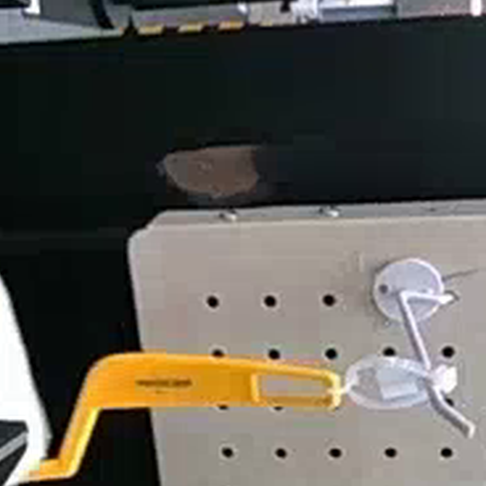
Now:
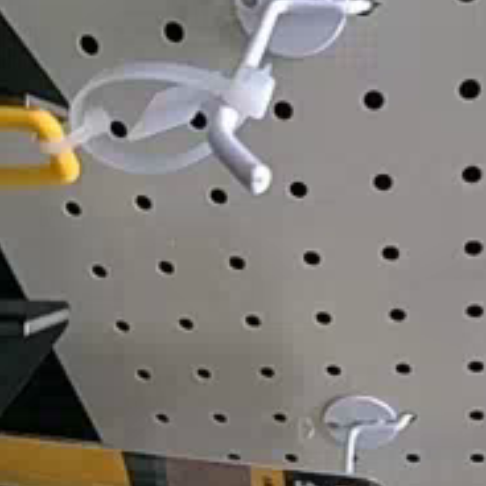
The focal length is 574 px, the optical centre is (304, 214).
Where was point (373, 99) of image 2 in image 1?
[448, 351]
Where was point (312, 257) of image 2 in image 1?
[391, 452]
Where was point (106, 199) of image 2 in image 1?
hidden
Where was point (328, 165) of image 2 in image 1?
hidden
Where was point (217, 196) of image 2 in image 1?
hidden
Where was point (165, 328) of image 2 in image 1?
out of view
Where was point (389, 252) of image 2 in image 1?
[445, 451]
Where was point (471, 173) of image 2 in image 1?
out of view
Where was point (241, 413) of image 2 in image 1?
out of view
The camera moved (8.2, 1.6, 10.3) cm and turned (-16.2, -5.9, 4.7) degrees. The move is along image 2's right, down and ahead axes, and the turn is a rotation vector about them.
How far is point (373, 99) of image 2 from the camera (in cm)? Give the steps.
Same point in image 1: (448, 351)
Lens distortion: small
Corrected for the turn = (448, 351) rotated by (16.2, 5.9, -4.7) degrees = (513, 173)
Shift in x = 513 - 373 = 140 px
Pixels from centre = 513 - 304 = 209 px
Depth = (focal length × move right - pixels from centre × move ahead) / shift = (574 × 8.2 - 209 × 10.3) / 140 = (4706.8 - 2152.7) / 140 = 2554.1 / 140 = 18.2 cm
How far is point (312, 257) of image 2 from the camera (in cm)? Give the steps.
Same point in image 1: (391, 452)
Lens distortion: small
Corrected for the turn = (391, 452) rotated by (16.2, 5.9, -4.7) degrees = (457, 271)
Shift in x = 457 - 312 = 145 px
Pixels from centre = 457 - 304 = 153 px
Depth = (focal length × move right - pixels from centre × move ahead) / shift = (574 × 8.2 - 153 × 10.3) / 145 = (4706.8 - 1575.9) / 145 = 3130.9 / 145 = 21.6 cm
